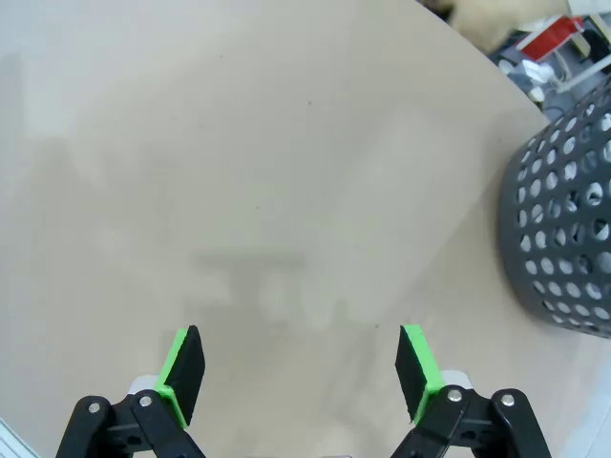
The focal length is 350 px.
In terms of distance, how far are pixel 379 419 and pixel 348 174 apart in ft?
0.64

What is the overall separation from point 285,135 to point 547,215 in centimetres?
20.6

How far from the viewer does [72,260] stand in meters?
0.22

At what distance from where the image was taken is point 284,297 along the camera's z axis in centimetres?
24.4

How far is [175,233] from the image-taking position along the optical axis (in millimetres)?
235

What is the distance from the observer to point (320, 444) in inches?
9.23

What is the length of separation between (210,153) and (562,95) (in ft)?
6.58

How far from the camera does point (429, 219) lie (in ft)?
0.90

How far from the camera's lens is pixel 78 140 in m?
0.23

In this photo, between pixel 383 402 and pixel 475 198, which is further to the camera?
pixel 475 198

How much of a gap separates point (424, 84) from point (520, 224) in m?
0.16

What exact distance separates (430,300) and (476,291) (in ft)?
0.16

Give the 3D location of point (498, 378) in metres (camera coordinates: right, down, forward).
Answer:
(0.178, 0.129, 0.269)

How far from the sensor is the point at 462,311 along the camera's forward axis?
26.9 cm

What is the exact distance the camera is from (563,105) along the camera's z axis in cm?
138.6

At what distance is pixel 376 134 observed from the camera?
27.4cm

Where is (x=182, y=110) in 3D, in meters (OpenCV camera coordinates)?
(-0.097, -0.101, 0.247)

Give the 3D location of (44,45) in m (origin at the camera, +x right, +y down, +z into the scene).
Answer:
(-0.258, -0.192, 0.229)

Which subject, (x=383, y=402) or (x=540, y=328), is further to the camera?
(x=540, y=328)

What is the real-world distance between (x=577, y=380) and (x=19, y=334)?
1.827 feet

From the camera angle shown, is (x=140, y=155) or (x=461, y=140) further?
(x=461, y=140)
